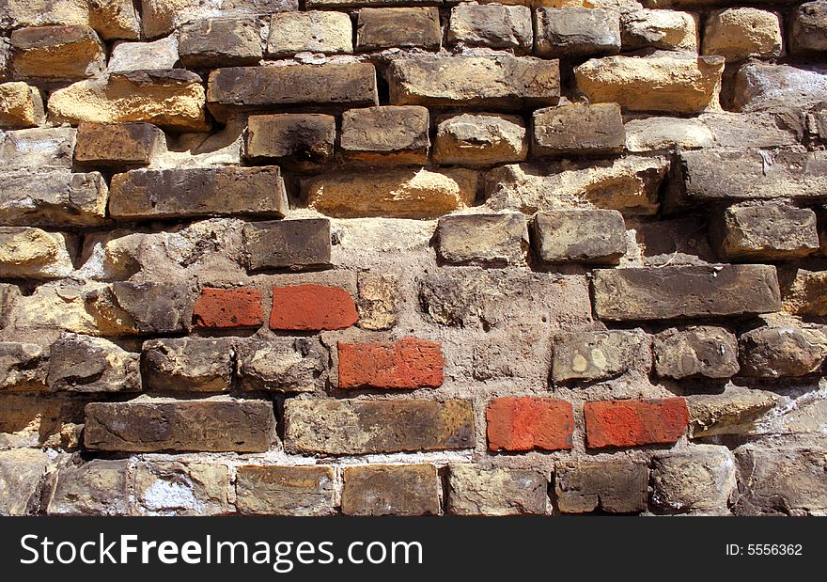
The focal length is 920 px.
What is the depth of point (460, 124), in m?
1.180
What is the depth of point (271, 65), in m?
1.208
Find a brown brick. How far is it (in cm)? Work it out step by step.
Pixel: (179, 426)
Opposite edges: (85, 426), (273, 426)
Size in the image = 273 - 85 = 188 px
Physical size ≈ 22.9 cm
Depth = focal length · physical size / size in the image = 920 · 22.9 / 188 = 112.1 cm
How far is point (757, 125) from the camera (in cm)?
121.0
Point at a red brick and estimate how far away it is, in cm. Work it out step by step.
Pixel: (634, 422)
Opposite edges: (585, 426), (688, 418)
Size in the image = √((688 - 585)² + (426 - 418)²) = 103 px
Physical size ≈ 12.6 cm
Depth = focal length · physical size / size in the image = 920 · 12.6 / 103 = 112.5 cm
